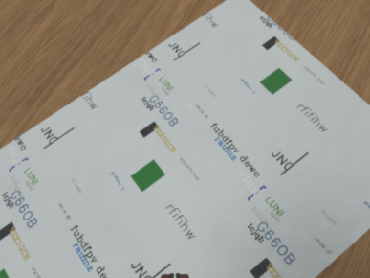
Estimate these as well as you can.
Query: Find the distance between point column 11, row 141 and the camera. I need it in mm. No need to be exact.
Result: 321 millimetres.
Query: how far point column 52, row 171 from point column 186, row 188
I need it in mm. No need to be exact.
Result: 102 millimetres.
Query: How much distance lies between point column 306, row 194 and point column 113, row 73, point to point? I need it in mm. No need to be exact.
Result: 177 millimetres.
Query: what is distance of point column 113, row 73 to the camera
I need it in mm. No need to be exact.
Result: 342 millimetres.
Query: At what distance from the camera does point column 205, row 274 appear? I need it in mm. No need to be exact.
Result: 280 millimetres.
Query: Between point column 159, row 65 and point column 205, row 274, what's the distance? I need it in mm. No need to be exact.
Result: 165 millimetres.
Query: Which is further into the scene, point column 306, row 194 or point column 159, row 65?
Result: Point column 159, row 65.
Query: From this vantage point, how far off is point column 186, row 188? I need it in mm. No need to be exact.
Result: 302 millimetres.
